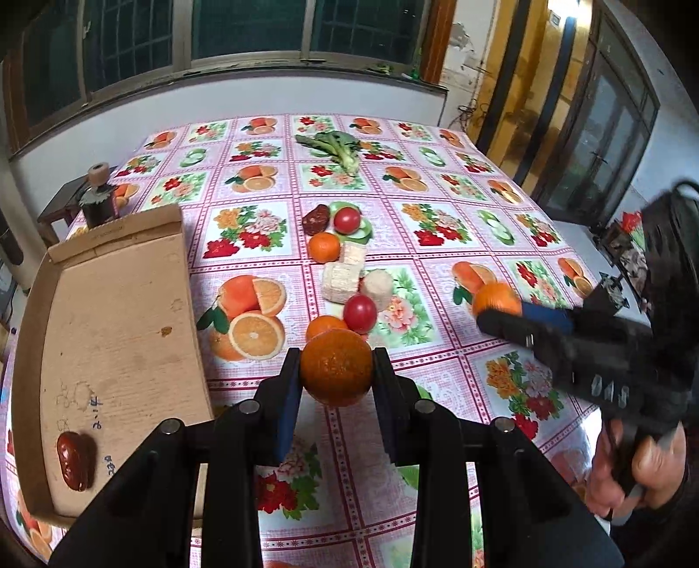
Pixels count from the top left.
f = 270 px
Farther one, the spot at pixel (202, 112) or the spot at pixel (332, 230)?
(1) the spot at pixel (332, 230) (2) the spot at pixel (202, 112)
(2) the spot at pixel (202, 112)
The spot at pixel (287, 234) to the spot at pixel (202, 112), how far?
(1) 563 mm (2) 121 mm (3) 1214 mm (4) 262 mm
(3) 1214 mm
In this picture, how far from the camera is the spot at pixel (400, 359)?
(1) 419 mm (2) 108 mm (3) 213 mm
(3) 213 mm
